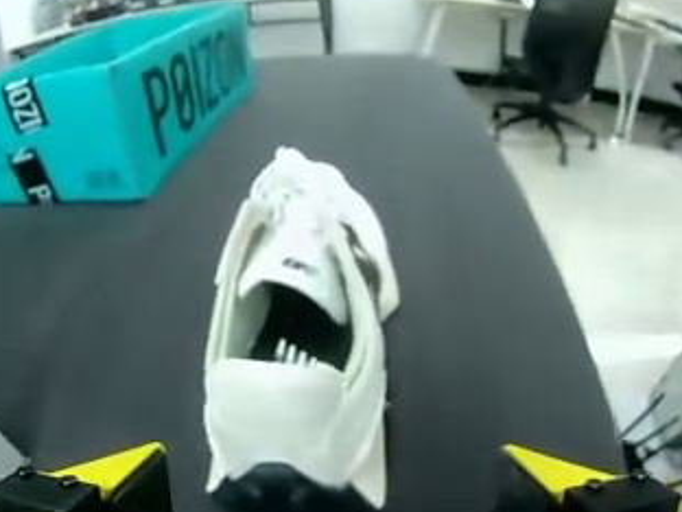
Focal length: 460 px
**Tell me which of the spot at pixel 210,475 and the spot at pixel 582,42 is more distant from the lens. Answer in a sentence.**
Of the spot at pixel 210,475 and the spot at pixel 582,42, the one sitting further away is the spot at pixel 582,42.

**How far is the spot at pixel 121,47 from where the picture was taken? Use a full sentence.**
The distance between the camera and the spot at pixel 121,47 comes out to 0.738 meters.

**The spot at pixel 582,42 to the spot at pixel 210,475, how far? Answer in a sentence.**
Taking depth into account, the spot at pixel 582,42 and the spot at pixel 210,475 are 2.362 meters apart.

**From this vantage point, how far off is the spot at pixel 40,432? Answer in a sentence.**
The range from the camera to the spot at pixel 40,432 is 0.243 meters.

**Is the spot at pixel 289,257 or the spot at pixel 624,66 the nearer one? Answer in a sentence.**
In the comparison between the spot at pixel 289,257 and the spot at pixel 624,66, the closer to the camera is the spot at pixel 289,257.

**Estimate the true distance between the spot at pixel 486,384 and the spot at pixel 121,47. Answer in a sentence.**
Going straight from the spot at pixel 486,384 to the spot at pixel 121,47 covers 0.834 meters.

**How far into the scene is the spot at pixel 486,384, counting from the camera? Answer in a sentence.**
The spot at pixel 486,384 has a depth from the camera of 0.280 meters.

